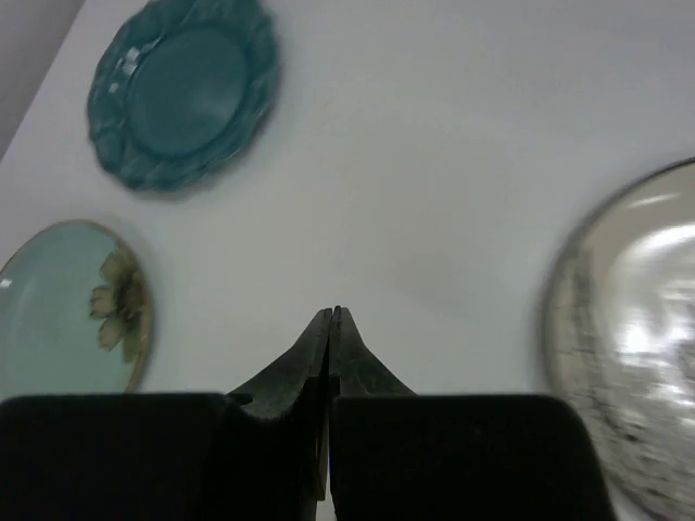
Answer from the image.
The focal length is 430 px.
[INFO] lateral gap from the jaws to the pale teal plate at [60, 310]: left 0.259 metres
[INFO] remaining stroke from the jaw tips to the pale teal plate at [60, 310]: 0.137 metres
